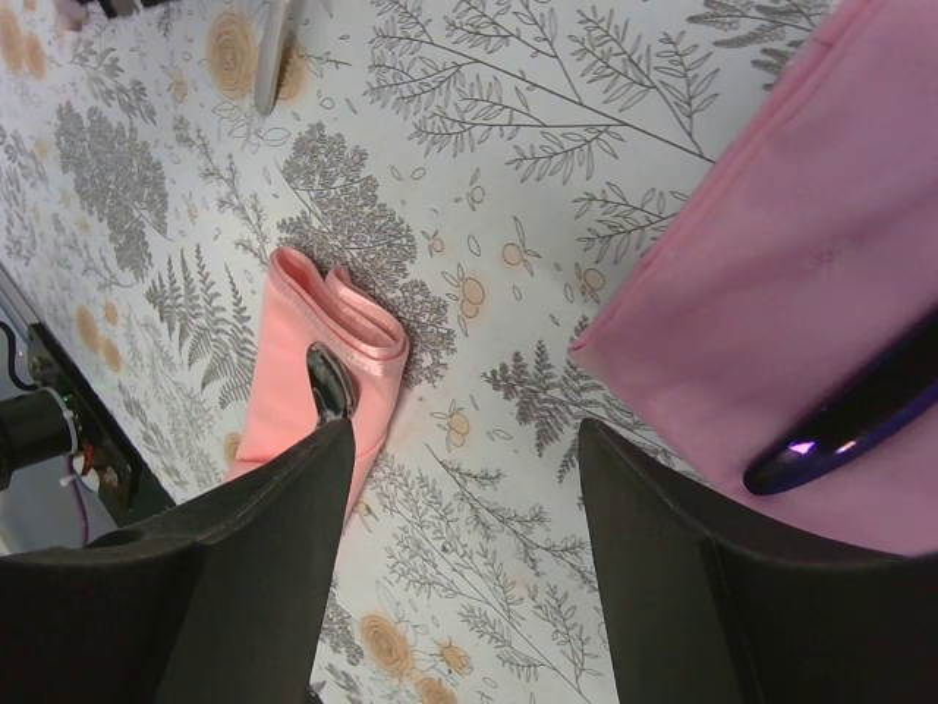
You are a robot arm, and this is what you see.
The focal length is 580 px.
Prompt: In a straight line, how far is the narrow salmon-pink cloth case seen at (x=796, y=263) from the fingertips? Report lengths in inches. Roughly is fine.
Response: 4

